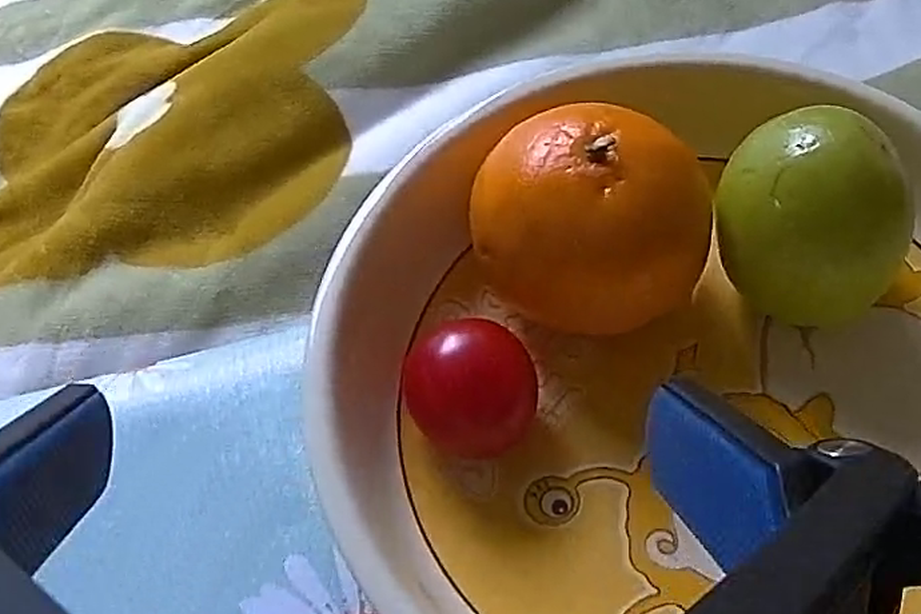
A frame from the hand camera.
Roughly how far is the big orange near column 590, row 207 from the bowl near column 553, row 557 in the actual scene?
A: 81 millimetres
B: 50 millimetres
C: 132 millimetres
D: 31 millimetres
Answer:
A
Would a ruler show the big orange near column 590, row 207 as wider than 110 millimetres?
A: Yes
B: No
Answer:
B
